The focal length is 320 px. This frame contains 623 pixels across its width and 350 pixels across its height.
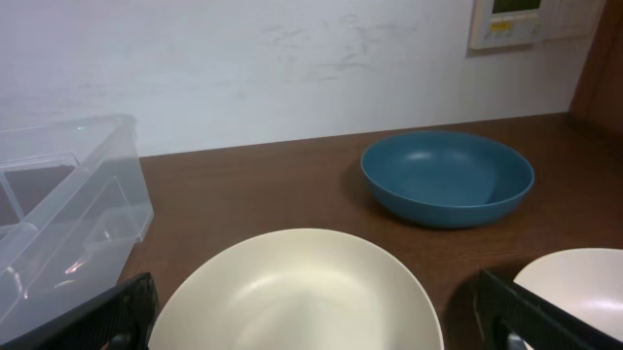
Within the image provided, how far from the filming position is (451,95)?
1.999 ft

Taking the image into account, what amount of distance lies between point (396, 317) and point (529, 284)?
10.6cm

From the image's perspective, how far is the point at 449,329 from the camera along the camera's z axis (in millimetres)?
258

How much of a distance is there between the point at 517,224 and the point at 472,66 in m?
0.349

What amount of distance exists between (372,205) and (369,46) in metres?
0.304

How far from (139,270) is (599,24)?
0.831 meters

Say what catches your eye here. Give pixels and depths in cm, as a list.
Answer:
- cream bowl (291, 291): 29.5 cm

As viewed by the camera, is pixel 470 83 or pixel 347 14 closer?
pixel 347 14

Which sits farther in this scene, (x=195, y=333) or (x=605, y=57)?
(x=605, y=57)

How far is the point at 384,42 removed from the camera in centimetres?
55.5

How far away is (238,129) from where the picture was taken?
613 millimetres

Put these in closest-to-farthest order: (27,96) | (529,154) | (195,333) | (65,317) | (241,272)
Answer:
(65,317), (195,333), (241,272), (529,154), (27,96)

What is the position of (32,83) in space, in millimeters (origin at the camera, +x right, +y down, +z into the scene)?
(-483, -159, 548)

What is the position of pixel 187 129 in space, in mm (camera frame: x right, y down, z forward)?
(-233, -85, 606)

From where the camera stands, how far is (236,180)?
508 millimetres

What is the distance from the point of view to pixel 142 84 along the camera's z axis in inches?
22.09

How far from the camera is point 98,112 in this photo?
0.579 metres

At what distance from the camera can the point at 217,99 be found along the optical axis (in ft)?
1.916
